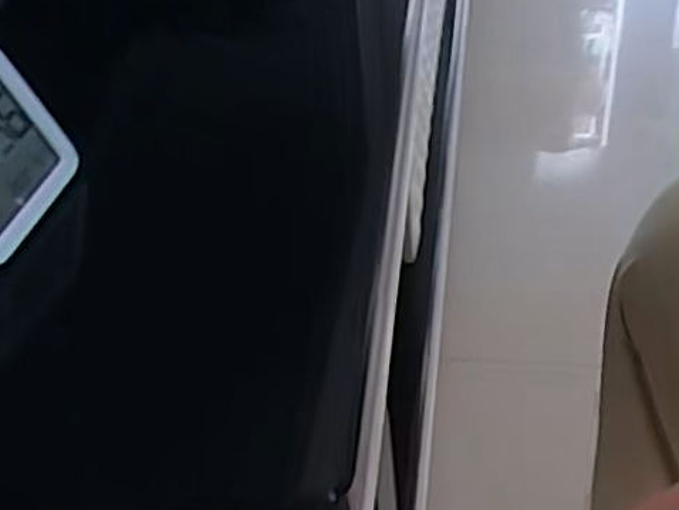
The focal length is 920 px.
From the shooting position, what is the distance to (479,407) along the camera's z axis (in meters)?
0.918

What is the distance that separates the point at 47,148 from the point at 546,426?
0.636m

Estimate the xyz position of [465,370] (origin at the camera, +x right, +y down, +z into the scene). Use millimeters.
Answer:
(125, 114, 901)

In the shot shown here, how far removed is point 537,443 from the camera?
92.5 cm

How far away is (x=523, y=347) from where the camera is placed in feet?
2.904

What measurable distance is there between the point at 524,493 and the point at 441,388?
153 millimetres

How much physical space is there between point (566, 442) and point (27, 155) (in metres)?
0.665

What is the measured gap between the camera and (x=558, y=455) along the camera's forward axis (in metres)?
0.927

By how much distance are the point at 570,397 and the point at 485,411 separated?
86 millimetres

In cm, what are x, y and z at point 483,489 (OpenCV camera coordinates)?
(15.2, 24.7, 95.3)

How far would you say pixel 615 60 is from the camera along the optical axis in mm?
2027

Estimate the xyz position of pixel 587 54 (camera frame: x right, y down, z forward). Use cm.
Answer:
(56.0, -45.1, 206.6)

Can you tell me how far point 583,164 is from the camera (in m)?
2.204

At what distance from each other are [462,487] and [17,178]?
0.667 metres

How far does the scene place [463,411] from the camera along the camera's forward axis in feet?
3.022

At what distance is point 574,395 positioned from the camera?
895 millimetres

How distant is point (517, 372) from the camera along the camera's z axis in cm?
89.6
